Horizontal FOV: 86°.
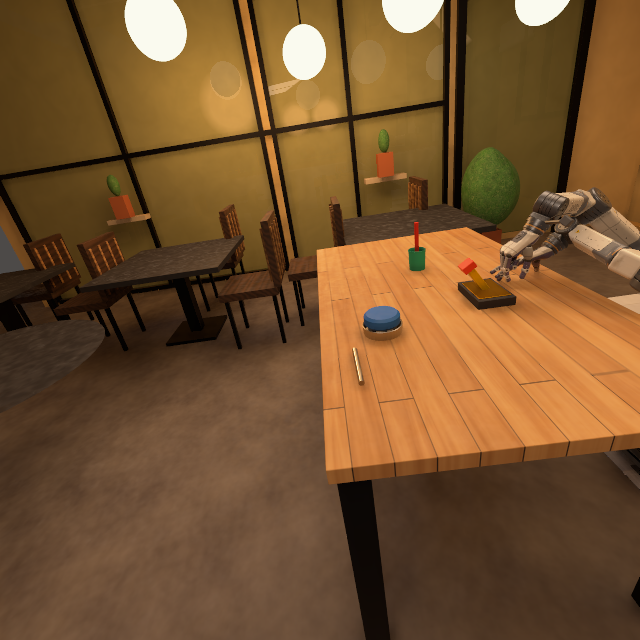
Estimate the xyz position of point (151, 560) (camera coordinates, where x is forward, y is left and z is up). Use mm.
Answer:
(1339, 654, -933)

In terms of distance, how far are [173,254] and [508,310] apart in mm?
2677

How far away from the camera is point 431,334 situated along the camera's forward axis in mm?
1030

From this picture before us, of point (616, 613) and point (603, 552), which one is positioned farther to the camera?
point (603, 552)

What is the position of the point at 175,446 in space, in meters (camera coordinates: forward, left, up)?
(1.876, 0.786, -0.688)

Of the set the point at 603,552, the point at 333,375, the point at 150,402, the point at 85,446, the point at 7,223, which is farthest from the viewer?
the point at 7,223

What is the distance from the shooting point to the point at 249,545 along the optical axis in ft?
4.379

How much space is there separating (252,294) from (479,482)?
1795mm

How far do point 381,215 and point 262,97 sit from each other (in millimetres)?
1817

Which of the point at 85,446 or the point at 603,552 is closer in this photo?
the point at 603,552

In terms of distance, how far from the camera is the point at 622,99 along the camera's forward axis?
3.620m

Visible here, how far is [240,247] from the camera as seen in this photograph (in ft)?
11.475

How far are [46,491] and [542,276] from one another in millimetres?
2460

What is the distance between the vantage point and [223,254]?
268.1 cm

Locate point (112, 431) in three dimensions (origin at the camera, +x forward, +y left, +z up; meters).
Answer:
(2.068, 1.244, -0.668)

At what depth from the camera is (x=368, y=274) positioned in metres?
1.570

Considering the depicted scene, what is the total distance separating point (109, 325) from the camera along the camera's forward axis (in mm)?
3614

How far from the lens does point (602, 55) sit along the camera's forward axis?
3.449m

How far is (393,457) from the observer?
0.656m

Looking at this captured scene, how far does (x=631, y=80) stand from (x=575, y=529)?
4.582 m

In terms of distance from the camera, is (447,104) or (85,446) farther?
(447,104)

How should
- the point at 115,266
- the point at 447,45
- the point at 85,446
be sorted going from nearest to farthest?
the point at 85,446
the point at 115,266
the point at 447,45

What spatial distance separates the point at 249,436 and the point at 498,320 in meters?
1.381
